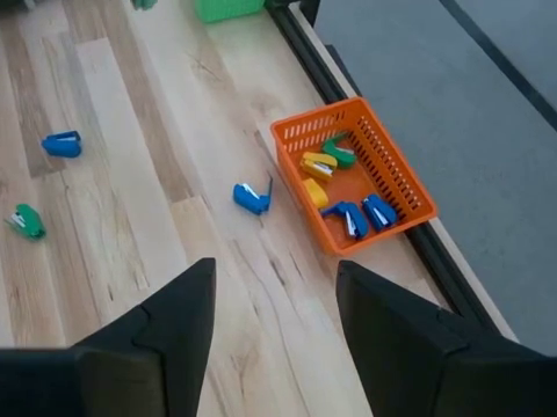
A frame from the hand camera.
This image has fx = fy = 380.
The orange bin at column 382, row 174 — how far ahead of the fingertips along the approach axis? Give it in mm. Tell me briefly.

Roughly 302 mm.

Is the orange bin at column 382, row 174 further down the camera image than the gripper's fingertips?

No.

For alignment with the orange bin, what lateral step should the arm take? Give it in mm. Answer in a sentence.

My estimate is 142 mm to the right.

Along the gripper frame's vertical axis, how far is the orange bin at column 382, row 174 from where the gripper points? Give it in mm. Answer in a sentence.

It's 52 mm down in the gripper's frame.

